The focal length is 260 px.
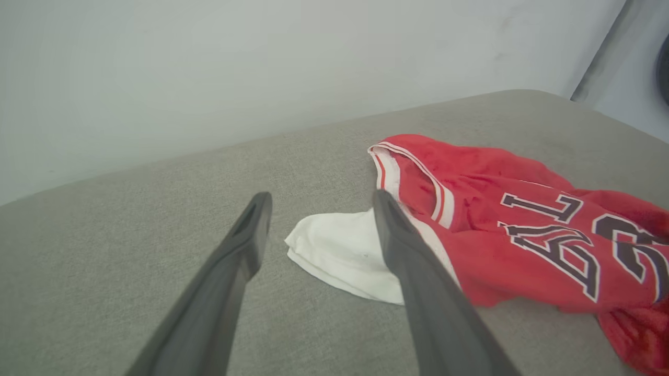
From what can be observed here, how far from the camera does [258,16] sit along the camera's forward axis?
460mm

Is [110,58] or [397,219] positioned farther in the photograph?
[110,58]

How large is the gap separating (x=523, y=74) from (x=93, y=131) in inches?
45.67

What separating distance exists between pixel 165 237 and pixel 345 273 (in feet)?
0.611

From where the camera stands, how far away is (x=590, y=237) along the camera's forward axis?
0.193 metres

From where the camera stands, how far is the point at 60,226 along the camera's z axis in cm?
27.7

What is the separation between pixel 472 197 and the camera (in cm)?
24.7

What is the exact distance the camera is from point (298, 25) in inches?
19.38

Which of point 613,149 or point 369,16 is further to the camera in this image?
point 369,16

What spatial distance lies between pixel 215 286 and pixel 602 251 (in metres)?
0.259

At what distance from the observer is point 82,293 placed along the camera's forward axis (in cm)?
21.2

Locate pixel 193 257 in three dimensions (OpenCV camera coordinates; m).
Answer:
(-0.132, 0.073, 0.238)

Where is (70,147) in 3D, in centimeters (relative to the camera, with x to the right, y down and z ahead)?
(-50.6, -6.4, 46.9)

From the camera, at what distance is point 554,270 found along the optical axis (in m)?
0.179

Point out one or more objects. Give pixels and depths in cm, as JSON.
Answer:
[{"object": "sleeve", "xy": [340, 253], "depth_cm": 22.4}]

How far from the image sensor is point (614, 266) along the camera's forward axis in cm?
17.3

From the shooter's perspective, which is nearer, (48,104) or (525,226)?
(525,226)

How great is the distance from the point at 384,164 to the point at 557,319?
0.204 meters
